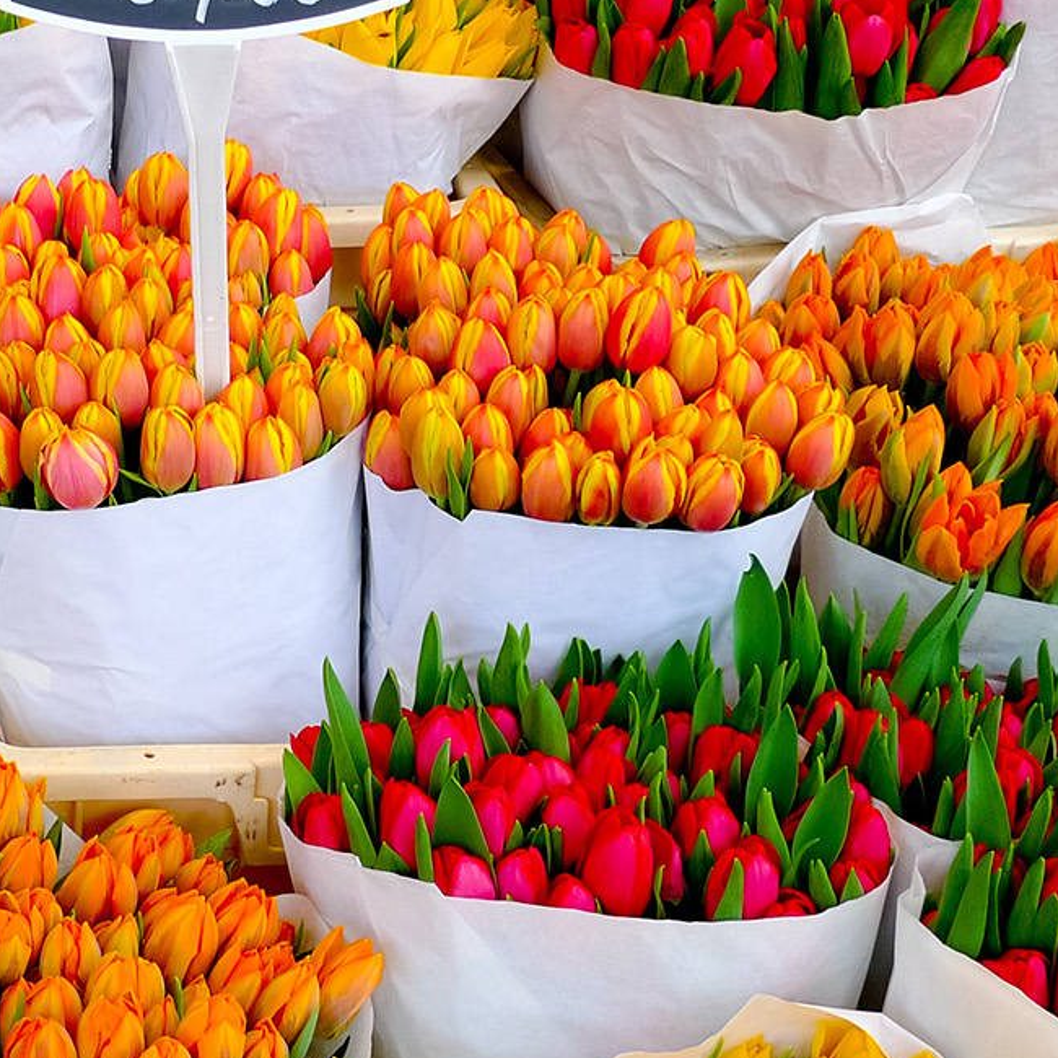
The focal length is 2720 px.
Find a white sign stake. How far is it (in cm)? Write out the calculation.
Pixel: (209, 197)
Opposite edges: (205, 43), (214, 397)
Size in pixels = √((214 - 205)² + (397 - 43)²) = 354 px
True size ≈ 16.1 cm
Depth = focal length × true size / size in pixels = 2720 × 16.1 / 354 = 123.7 cm
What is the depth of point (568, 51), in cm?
154.6
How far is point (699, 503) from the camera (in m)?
1.271
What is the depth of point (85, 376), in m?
1.295
